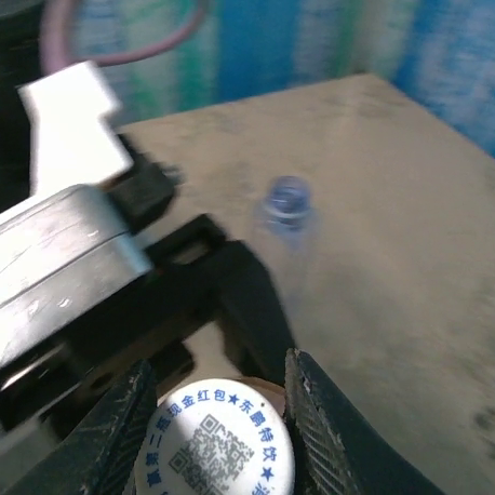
Input: If you moved straight from the lens to each object at the same pace, which trip, to the white cap near 215,443 or the bluish cap near 285,192, would be quicker?
Output: the white cap
Input: Does the bluish cap near 285,192 fail to be farther from the lens than the white cap near 215,443?
Output: no
